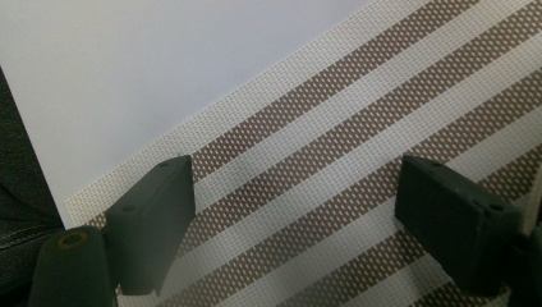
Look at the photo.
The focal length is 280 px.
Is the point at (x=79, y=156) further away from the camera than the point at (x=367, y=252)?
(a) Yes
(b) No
(a) Yes
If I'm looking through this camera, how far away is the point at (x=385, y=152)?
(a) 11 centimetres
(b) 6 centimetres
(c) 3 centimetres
(a) 11 centimetres
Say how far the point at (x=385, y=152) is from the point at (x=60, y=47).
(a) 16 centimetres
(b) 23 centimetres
(a) 16 centimetres
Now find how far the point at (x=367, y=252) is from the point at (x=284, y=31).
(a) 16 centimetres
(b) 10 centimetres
(b) 10 centimetres
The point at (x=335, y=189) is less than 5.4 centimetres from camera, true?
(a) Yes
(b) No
(b) No
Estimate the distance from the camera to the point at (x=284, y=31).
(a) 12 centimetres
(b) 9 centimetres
(a) 12 centimetres
